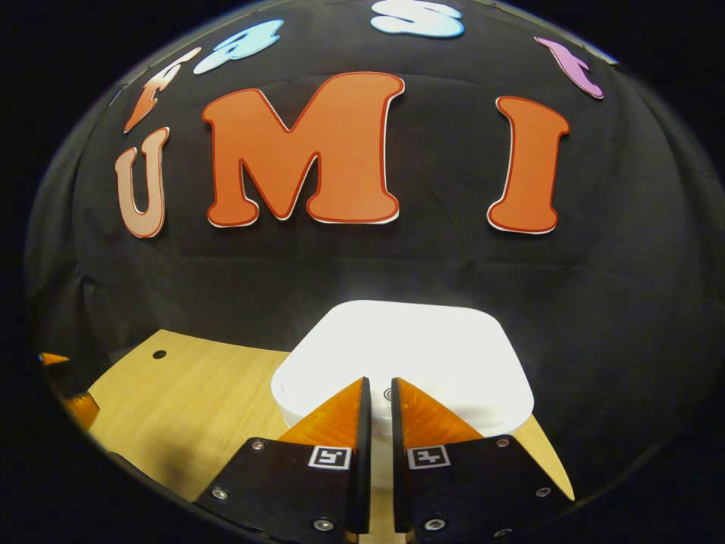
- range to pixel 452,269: 411 mm.
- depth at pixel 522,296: 425 mm.
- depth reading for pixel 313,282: 448 mm.
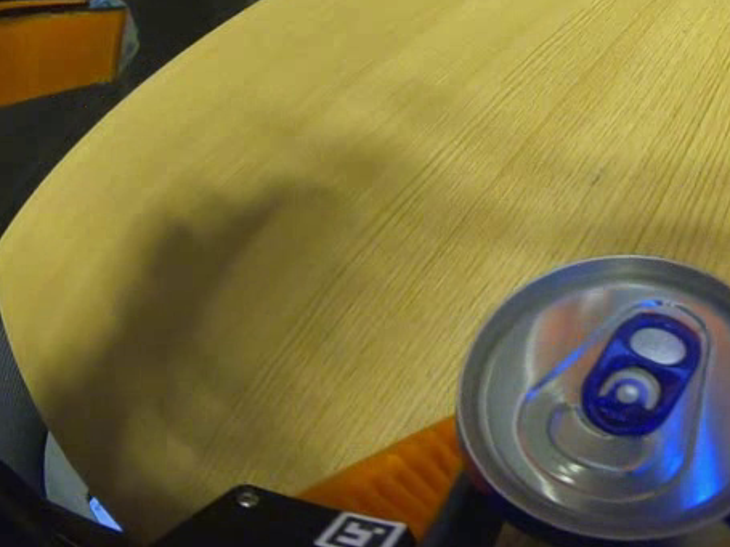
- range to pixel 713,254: 165 mm.
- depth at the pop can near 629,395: 90 mm.
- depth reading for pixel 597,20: 275 mm.
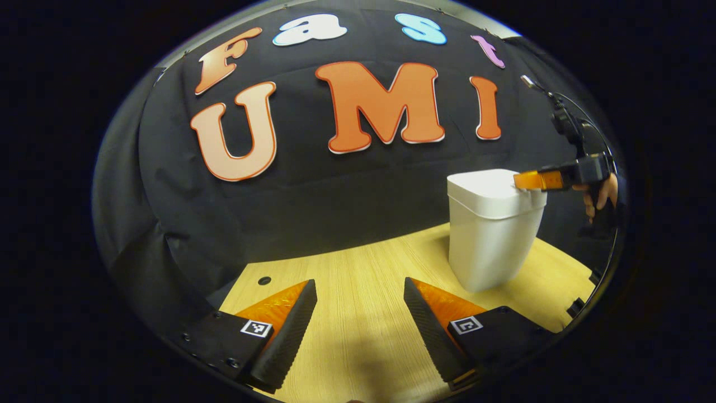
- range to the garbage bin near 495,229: 150 mm.
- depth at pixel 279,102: 205 mm.
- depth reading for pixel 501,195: 134 mm.
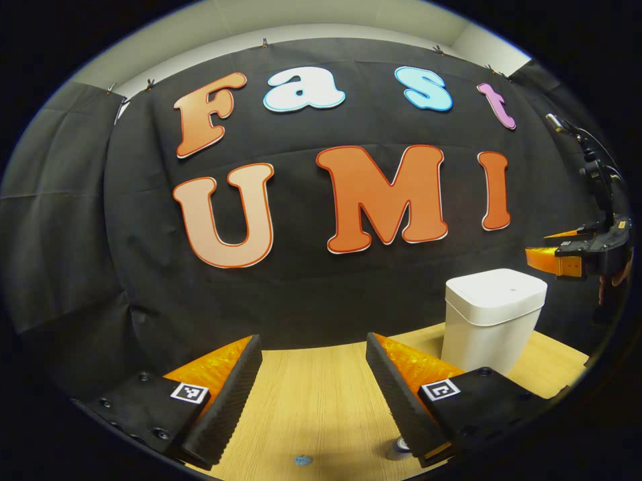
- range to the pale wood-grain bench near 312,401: 371 mm.
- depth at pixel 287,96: 491 mm.
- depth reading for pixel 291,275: 567 mm.
